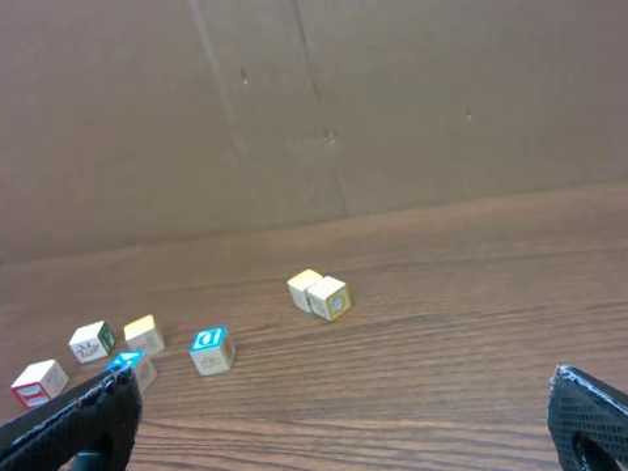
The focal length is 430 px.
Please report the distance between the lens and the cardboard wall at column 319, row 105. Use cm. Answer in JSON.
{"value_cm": 59.1}

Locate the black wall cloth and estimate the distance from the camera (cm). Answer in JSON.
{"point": null, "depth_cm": null}

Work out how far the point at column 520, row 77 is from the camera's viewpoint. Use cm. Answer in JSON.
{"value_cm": 50.8}

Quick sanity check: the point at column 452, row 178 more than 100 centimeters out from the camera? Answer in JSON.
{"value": false}

